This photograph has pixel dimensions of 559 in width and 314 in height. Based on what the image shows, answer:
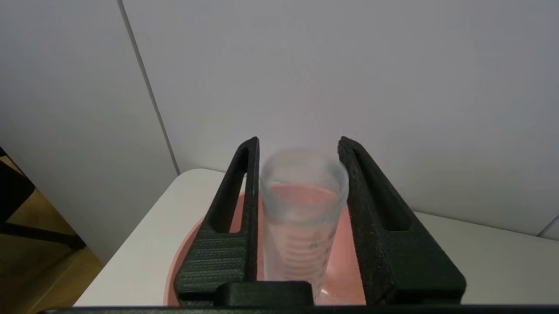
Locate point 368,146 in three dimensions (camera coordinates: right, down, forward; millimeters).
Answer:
(86, -8, 265)

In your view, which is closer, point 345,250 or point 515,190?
point 345,250

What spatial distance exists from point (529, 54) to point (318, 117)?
0.152 m

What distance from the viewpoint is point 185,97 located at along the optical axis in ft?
0.933

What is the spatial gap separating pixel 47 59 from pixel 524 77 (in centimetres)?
43.5

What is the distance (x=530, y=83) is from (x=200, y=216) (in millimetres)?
305

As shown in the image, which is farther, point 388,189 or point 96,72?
point 96,72

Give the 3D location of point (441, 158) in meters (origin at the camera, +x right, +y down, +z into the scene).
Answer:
(0.148, 0.003, 0.251)

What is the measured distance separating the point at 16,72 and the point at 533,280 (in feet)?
1.887

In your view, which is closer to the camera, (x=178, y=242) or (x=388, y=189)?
(x=388, y=189)

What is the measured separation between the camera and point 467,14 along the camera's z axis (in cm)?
17.7

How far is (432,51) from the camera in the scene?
0.196 m

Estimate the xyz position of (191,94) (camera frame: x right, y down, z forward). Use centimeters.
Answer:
(-8.6, -6.0, 28.1)

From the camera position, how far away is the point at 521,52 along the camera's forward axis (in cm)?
18.2

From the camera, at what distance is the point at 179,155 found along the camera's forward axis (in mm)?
350

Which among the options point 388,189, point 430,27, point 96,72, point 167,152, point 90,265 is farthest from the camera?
point 90,265

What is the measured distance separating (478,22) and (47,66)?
40.6 cm

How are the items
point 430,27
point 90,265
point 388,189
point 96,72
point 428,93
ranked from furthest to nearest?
1. point 90,265
2. point 96,72
3. point 428,93
4. point 430,27
5. point 388,189

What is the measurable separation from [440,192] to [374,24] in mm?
178

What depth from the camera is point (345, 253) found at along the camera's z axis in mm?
221

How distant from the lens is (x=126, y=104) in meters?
0.316

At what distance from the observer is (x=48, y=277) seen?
1.015 metres

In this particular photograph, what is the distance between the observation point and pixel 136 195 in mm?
455
